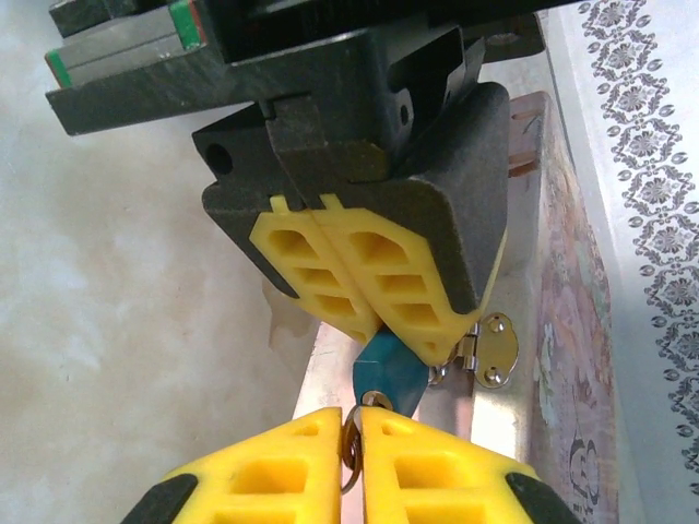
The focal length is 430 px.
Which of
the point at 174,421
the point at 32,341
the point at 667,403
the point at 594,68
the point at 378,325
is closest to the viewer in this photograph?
the point at 378,325

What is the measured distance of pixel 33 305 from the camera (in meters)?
0.148

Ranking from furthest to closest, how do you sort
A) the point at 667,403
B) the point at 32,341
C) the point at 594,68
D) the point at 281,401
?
the point at 594,68 > the point at 667,403 > the point at 281,401 > the point at 32,341

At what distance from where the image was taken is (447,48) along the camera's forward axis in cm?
7.9

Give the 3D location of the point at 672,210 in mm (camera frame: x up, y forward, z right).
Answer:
(65, 487, 369)

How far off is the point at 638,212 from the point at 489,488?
0.564m

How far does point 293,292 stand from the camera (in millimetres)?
106

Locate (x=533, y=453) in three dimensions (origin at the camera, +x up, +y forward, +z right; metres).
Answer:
(-0.051, 0.117, 0.050)

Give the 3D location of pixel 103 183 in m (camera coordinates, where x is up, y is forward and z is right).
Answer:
(0.033, 0.171, -0.099)

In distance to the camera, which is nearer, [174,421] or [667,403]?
[174,421]

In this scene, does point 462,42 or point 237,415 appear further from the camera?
point 237,415

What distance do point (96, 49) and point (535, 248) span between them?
125 mm

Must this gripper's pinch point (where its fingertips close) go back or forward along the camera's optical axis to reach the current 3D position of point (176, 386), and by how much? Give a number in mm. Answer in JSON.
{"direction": "forward", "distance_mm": 80}

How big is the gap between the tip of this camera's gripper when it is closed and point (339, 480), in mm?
29

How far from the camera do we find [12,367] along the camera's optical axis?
0.462ft

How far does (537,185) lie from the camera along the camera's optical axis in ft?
0.492

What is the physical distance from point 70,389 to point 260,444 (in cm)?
11.4

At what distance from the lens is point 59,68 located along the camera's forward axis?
0.076 meters

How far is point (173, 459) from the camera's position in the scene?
0.167m

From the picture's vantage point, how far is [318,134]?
60 mm

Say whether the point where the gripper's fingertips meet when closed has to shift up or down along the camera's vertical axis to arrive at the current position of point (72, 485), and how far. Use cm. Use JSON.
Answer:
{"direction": "down", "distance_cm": 3.9}

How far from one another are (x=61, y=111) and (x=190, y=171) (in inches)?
4.71

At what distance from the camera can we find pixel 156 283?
0.581ft

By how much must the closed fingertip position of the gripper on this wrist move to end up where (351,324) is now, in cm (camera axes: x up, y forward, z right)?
(2.1, 1.6, 0.0)

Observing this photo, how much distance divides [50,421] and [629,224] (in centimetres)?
58.6

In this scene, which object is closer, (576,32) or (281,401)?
(281,401)

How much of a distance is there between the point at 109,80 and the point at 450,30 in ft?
0.191
